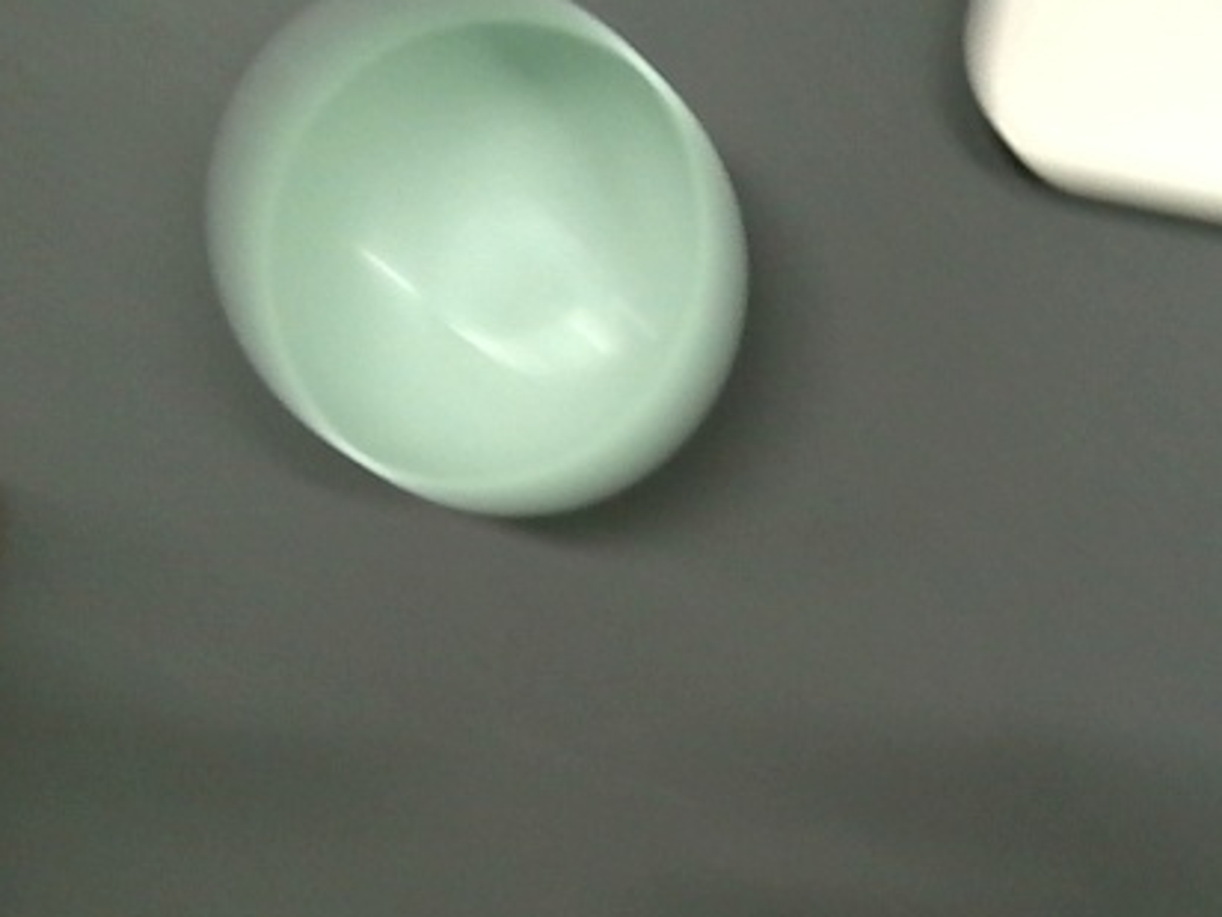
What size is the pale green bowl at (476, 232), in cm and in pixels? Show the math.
Real size ~ 13.4 cm
Opposite edges: (341, 445), (615, 33)
Apparent size = sqrt((615 - 341)**2 + (445 - 33)**2) = 495 px
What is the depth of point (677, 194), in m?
0.32
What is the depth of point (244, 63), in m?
0.35
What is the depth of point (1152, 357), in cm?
36.8
